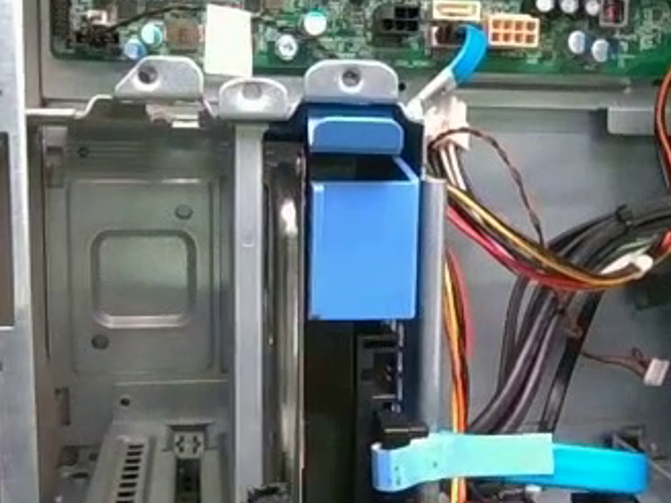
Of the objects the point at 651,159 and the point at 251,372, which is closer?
the point at 251,372

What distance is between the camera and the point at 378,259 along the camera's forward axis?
0.502ft

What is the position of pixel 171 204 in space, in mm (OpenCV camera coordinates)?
(-60, -17, 297)

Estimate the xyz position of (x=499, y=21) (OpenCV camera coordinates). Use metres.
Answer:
(0.058, -0.081, 0.284)

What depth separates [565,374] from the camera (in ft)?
1.06

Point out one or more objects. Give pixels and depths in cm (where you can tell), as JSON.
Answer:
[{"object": "disk", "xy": [358, 347], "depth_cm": 15.8}, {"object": "flat blue cable", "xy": [511, 456]}]

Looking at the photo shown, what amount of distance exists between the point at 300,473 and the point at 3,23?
98 mm

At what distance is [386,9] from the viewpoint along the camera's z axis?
0.904 feet

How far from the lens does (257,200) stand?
0.15 metres

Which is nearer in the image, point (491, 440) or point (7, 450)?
point (7, 450)

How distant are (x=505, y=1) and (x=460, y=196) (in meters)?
0.07

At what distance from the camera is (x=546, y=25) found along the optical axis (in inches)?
11.63

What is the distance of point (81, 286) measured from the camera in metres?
0.30

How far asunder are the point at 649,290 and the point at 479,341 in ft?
0.25

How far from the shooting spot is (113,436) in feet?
0.97

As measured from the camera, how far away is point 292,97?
11.24 inches

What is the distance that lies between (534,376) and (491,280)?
2.33 inches

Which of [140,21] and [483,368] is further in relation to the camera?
[483,368]
